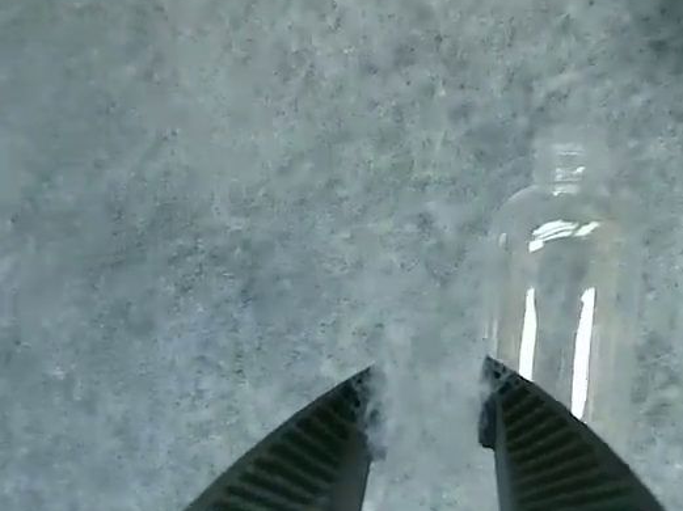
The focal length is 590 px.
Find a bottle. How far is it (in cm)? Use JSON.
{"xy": [564, 290], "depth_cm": 17.9}
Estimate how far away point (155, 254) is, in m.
0.204
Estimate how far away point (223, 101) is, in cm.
19.4
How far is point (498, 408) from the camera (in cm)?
11.9
